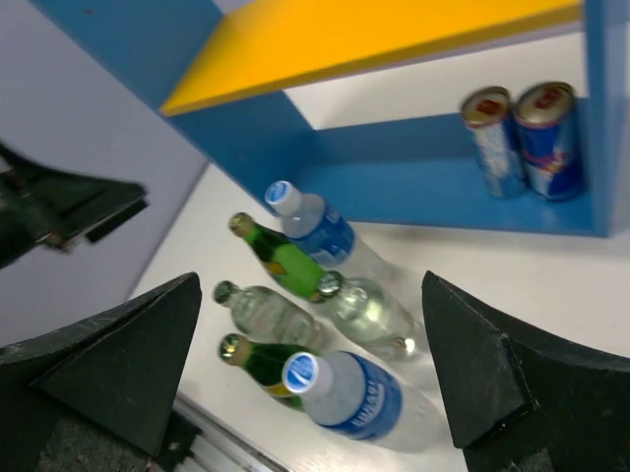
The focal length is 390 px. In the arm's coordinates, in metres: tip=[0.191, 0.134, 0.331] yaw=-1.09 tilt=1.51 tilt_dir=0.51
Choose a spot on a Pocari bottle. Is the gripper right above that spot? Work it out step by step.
Pocari bottle: at (350, 395)
Where the gripper would land: (500, 419)
Gap right in the image ≈ -0.070 m
Gap up in the image ≈ -0.002 m
Image right, in the arm's axes = (cos(yaw), sin(yaw)) = (cos(-1.09), sin(-1.09)) = (0.462, -0.887)
Image up, in the arm's axes = (-sin(yaw), cos(yaw)) = (0.887, 0.462)
Move = gap right × image right + gap up × image up = -0.070 × (0.462, -0.887) + (-0.002) × (0.887, 0.462) = (-0.034, 0.061) m
New position = tip + move = (0.191, 0.134) + (-0.034, 0.061) = (0.157, 0.195) m
Length of the move = √((-0.034)² + 0.061²) = 0.070 m
Lined up (within 0.02 m)? 0.070 ≥ 0.02, so no
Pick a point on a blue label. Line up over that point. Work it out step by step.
Blue label: at (377, 415)
Where the gripper would land: (500, 419)
Gap right in the image ≈ -0.066 m
Gap up in the image ≈ -0.010 m
Image right, in the arm's axes = (cos(yaw), sin(yaw)) = (cos(-1.09), sin(-1.09)) = (0.462, -0.887)
Image up, in the arm's axes = (-sin(yaw), cos(yaw)) = (0.887, 0.462)
Move = gap right × image right + gap up × image up = -0.066 × (0.462, -0.887) + (-0.010) × (0.887, 0.462) = (-0.039, 0.054) m
New position = tip + move = (0.191, 0.134) + (-0.039, 0.054) = (0.152, 0.188) m
Length of the move = √((-0.039)² + 0.054²) = 0.067 m
Already lined up (within 0.02 m)? 0.067 ≥ 0.02, so no
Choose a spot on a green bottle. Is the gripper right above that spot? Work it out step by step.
Green bottle: at (285, 263)
Where the gripper would land: (500, 419)
Gap right in the image ≈ -0.189 m
Gap up in the image ≈ 0.183 m
Image right, in the arm's axes = (cos(yaw), sin(yaw)) = (cos(-1.09), sin(-1.09)) = (0.462, -0.887)
Image up, in the arm's axes = (-sin(yaw), cos(yaw)) = (0.887, 0.462)
Move = gap right × image right + gap up × image up = -0.189 × (0.462, -0.887) + 0.183 × (0.887, 0.462) = (0.075, 0.252) m
New position = tip + move = (0.191, 0.134) + (0.075, 0.252) = (0.266, 0.386) m
Length of the move = √(0.075² + 0.252²) = 0.263 m
Lined up (within 0.02 m)? 0.263 ≥ 0.02, so no
